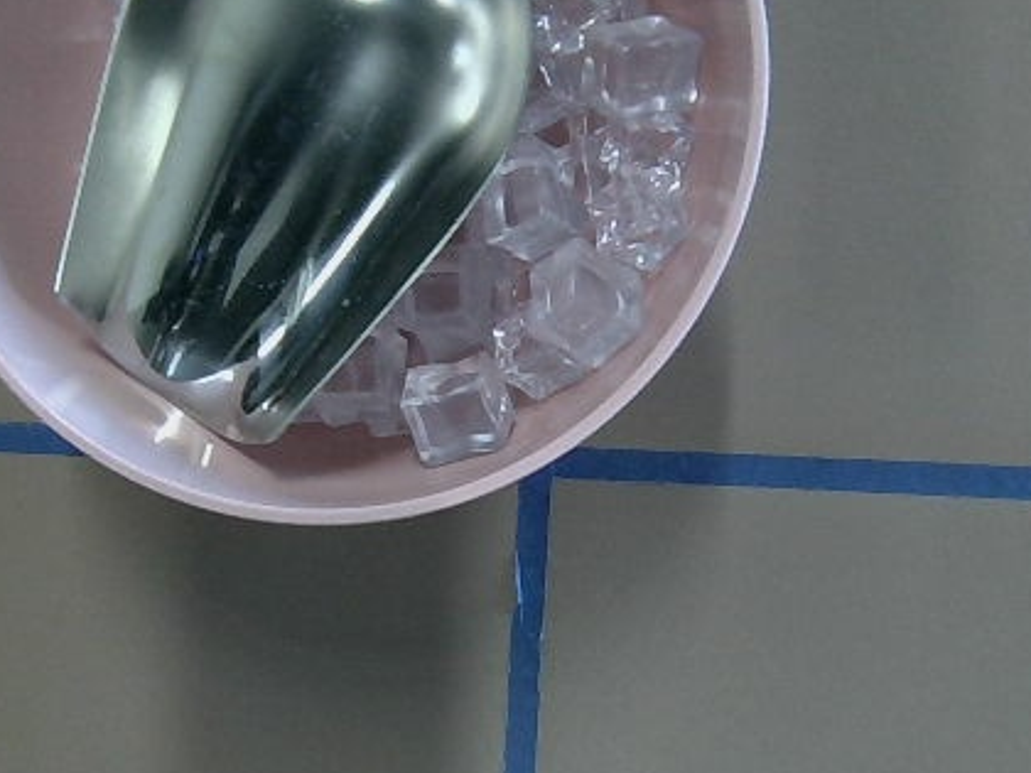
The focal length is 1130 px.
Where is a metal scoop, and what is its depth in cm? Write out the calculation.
Location: (285, 148)
Edge pixels: (97, 114), (468, 209)
Size in pixels = √((468 − 97)² + (209 − 114)²) = 383 px
Physical size ≈ 9.3 cm
Depth = focal length × physical size ÷ size in pixels = 1130 × 9.3 ÷ 383 = 27.4 cm
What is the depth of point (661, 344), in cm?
25.0
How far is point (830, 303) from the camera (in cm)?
34.4
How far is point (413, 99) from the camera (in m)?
0.267
